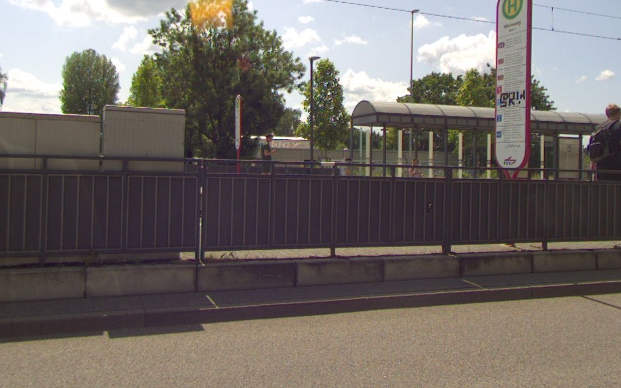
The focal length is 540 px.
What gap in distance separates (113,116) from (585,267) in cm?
578

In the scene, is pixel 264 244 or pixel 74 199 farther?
pixel 264 244

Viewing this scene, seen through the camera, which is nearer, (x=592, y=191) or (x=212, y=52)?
(x=592, y=191)

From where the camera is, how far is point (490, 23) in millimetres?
7098

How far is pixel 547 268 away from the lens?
6.80 m

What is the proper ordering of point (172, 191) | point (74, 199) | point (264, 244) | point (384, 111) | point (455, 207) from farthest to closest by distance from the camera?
point (384, 111) → point (455, 207) → point (264, 244) → point (172, 191) → point (74, 199)

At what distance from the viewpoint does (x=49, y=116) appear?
4.63 meters

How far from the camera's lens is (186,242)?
16.9 ft

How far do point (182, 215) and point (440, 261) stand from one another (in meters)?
2.87

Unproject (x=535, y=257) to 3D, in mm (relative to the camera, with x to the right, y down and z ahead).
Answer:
(2611, 697, 6722)

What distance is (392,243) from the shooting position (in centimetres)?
618

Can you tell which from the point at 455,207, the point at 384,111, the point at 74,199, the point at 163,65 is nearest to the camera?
the point at 74,199

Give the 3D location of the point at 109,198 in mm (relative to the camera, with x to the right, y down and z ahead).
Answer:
(-1829, 41, 4790)

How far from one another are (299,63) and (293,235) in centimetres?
4643

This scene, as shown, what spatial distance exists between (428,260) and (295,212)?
1589mm

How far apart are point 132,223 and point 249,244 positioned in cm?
115

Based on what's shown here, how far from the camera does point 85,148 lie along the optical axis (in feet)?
15.6

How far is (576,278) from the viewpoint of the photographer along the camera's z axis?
655 centimetres

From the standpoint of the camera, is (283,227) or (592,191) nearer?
(283,227)

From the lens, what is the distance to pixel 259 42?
163ft

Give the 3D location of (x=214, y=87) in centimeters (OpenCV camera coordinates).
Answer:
(-853, -911, 4698)

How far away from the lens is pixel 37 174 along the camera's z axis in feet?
14.9

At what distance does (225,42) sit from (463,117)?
3265 centimetres
